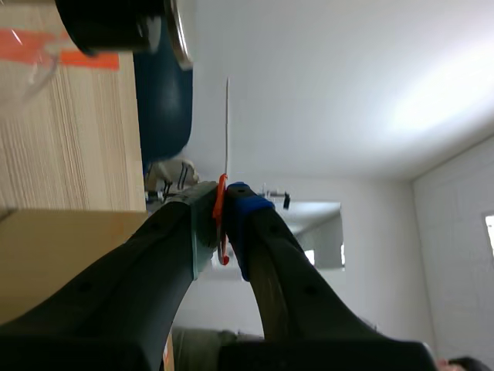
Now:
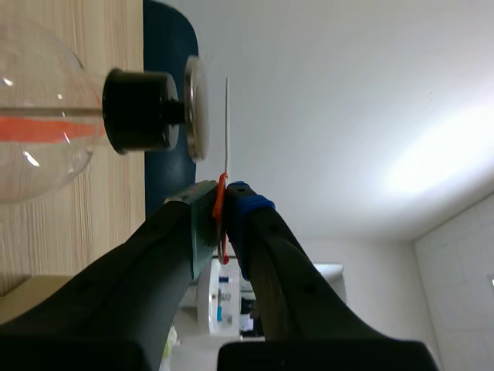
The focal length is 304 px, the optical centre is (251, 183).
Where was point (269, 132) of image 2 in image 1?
[270, 65]
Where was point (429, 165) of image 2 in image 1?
[436, 103]
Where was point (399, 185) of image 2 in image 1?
[403, 123]
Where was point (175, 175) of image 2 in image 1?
[170, 108]
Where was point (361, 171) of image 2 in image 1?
[365, 109]
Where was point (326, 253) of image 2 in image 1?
[324, 192]
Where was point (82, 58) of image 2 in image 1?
out of view
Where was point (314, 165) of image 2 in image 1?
[316, 101]
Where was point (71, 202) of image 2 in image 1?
[55, 133]
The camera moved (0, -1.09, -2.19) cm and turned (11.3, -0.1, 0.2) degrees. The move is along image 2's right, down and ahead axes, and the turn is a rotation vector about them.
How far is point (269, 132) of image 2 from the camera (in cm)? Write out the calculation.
Same point in image 1: (270, 65)
Lens distortion: small
Without the rotation = (270, 65) rotated by (-11.3, 0.1, -0.2) degrees = (269, 130)
Shift in y = 130 - 132 = -2 px, too small to triangulate
Depth ≈ 145.4 cm
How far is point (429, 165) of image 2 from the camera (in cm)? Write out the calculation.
Same point in image 1: (436, 103)
Lens distortion: small
Without the rotation = (436, 103) rotated by (-11.3, 0.1, -0.2) degrees = (431, 164)
Shift in x = 431 - 429 = 2 px, too small to triangulate
Depth ≈ 165.0 cm
